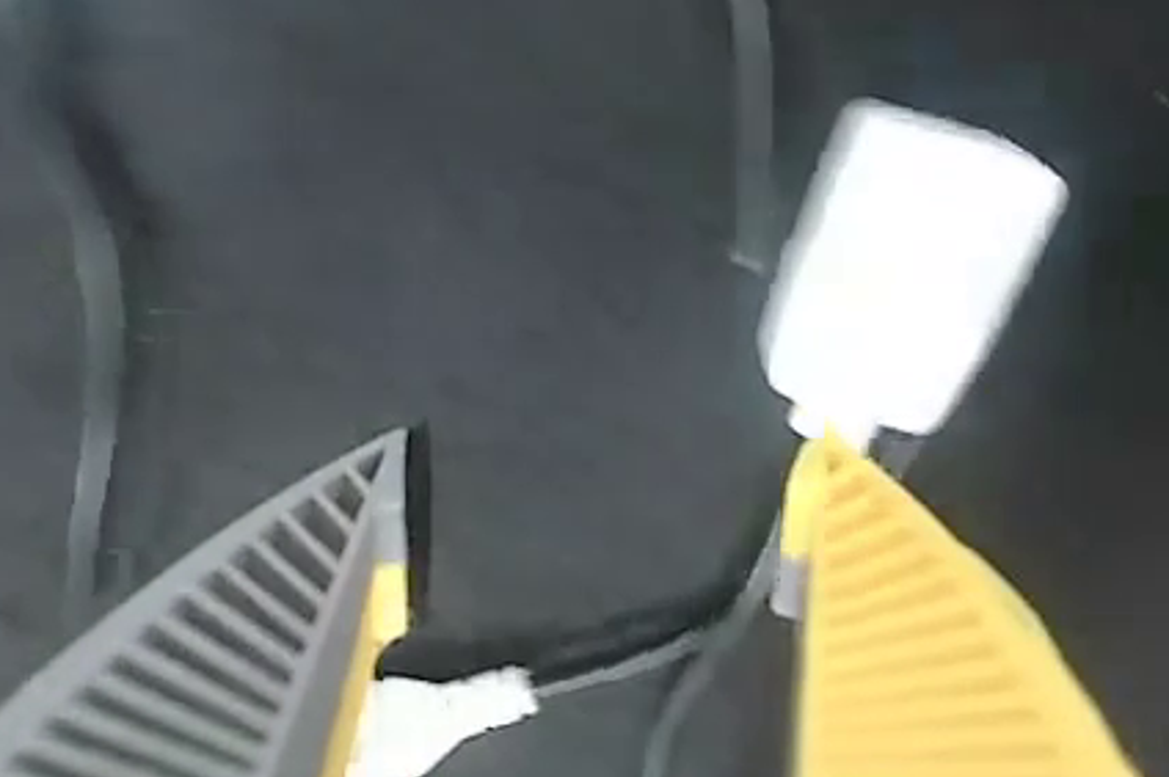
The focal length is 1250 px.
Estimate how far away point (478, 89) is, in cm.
20.6
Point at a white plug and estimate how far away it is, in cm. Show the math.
Location: (930, 216)
Edge pixels: (793, 238), (1000, 329)
Apparent size = √((1000 - 793)² + (329 - 238)²) = 226 px
Real size ≈ 3.4 cm
Distance = focal length × real size / apparent size = 1250 × 3.4 / 226 = 18.8 cm
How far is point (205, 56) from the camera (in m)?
0.205
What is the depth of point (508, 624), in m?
0.246
